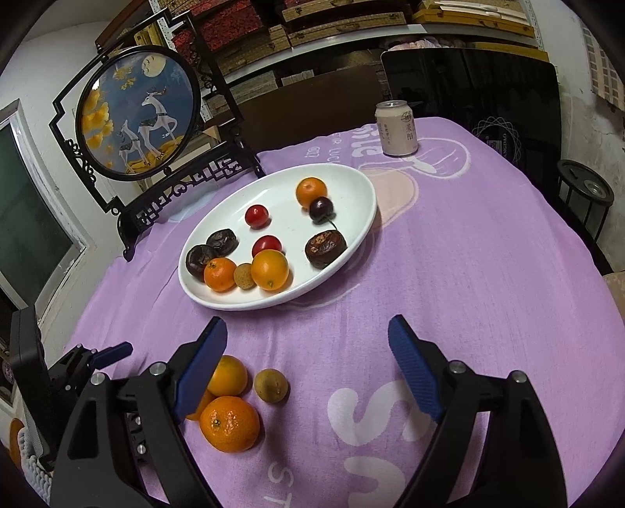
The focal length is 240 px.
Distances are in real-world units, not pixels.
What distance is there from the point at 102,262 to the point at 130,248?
921 millimetres

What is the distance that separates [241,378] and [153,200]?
1.628 feet

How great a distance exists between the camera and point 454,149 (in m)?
0.316

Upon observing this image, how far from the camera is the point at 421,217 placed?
0.238 metres

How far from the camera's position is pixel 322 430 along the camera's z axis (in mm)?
132

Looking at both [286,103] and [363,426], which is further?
[286,103]

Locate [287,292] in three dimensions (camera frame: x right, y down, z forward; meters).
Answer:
(-0.017, 0.028, 0.185)

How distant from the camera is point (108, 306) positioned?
341mm

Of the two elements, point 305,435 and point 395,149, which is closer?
point 305,435

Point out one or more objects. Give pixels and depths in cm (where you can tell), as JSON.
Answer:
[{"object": "white plate", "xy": [302, 277]}, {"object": "small tan fruit", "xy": [272, 386], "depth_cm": 14.9}, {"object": "black stool", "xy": [586, 195]}, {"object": "black carved stand", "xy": [137, 113], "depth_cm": 33.8}, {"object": "drink can", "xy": [397, 128], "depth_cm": 32.4}]

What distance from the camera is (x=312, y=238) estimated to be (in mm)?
234

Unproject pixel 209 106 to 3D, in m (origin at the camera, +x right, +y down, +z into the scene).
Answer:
(-0.533, -0.790, 1.015)

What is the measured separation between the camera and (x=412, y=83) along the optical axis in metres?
1.885

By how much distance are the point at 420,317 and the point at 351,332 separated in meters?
0.055

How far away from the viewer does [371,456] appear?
0.106 m

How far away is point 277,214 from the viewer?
1.091ft

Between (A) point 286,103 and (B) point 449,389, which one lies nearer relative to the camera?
(B) point 449,389

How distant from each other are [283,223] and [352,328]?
0.579ft
